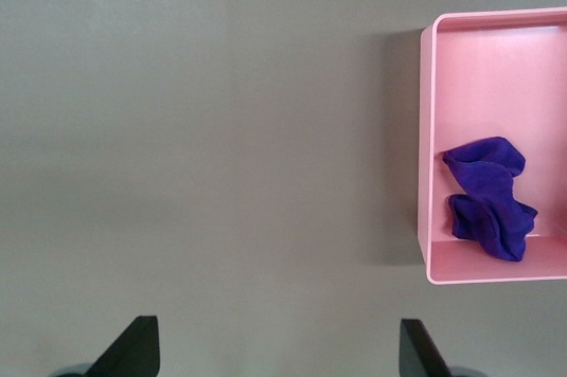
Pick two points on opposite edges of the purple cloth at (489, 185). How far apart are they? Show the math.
Physical size ≈ 15.8 cm
Edge pixels: (484, 140), (499, 258)
Size in pixels = sqrt((499 - 484)^2 + (258 - 140)^2) = 119 px
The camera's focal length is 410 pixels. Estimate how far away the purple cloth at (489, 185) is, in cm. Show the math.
Depth = focal length * physical size / size in pixels = 410 * 15.8 / 119 = 54.4 cm
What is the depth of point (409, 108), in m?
0.55
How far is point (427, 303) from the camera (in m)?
0.64
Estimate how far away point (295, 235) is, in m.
0.61
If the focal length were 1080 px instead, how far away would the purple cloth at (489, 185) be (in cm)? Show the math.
Depth = focal length * physical size / size in pixels = 1080 * 15.8 / 119 = 143.4 cm
